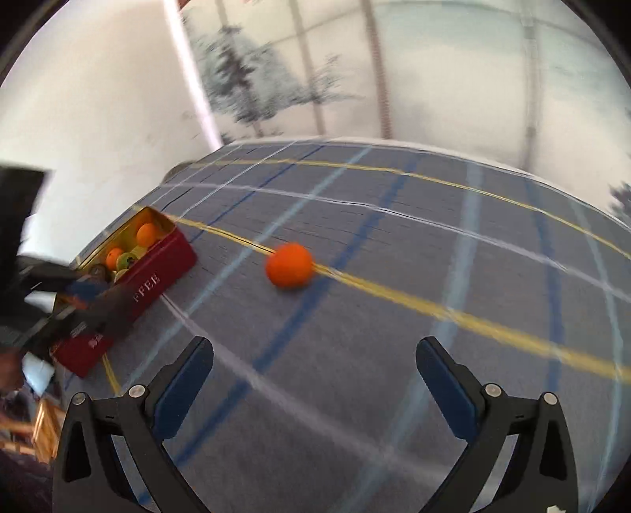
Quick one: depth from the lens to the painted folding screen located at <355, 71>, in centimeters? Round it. 67 cm.
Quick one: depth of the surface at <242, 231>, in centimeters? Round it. 29 cm.
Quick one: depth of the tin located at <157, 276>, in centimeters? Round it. 23 cm.
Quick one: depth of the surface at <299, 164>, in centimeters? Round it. 42 cm.
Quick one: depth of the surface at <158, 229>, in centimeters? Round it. 33 cm.
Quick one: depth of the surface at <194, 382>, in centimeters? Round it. 8 cm.
